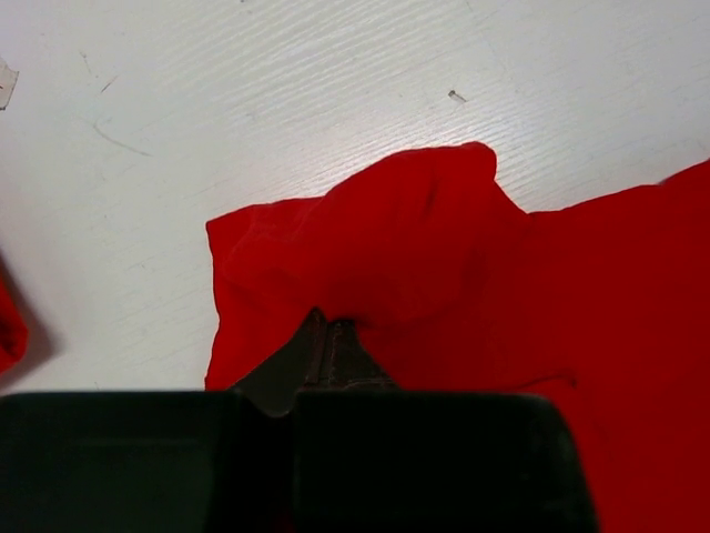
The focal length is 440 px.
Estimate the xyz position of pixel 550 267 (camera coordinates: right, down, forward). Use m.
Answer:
(0.104, -0.002, 0.222)

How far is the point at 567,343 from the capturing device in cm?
22.3

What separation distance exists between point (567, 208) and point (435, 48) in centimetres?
10.7

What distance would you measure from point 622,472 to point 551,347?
0.250 feet

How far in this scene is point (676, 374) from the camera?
0.714ft

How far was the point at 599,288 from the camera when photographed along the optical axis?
0.724 ft

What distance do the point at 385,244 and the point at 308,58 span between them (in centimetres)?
12.6

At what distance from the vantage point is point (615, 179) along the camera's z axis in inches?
8.62

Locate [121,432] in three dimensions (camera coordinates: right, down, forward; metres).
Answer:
(-0.017, 0.012, 0.033)

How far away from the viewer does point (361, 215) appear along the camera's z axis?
0.557 ft

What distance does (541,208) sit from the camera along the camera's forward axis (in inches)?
8.81

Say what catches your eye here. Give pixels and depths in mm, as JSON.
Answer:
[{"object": "bunched sleeve cloth", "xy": [389, 243], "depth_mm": 173}]

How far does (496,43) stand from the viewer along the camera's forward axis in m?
0.22

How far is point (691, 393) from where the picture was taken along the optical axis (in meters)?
0.22

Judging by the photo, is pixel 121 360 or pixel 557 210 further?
pixel 121 360

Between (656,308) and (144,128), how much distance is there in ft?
0.95

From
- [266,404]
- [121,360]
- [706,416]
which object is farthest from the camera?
[121,360]

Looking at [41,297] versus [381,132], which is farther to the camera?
[41,297]
